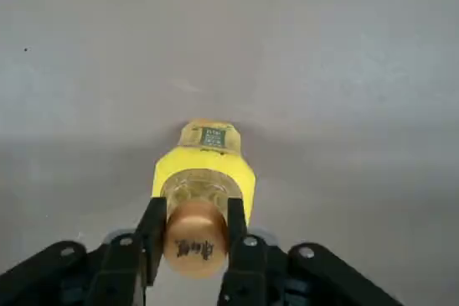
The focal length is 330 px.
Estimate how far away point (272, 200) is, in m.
0.375
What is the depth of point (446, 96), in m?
0.375
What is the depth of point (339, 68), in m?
0.374
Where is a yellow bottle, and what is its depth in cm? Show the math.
Pixel: (205, 171)
Edges: (153, 192), (252, 204)
Apparent span = √((252 − 153)² + (204 − 192)²) = 100 px
Physical span ≈ 5.7 cm
Depth = focal length × physical span ÷ apparent span = 330 × 5.7 ÷ 100 = 18.8 cm
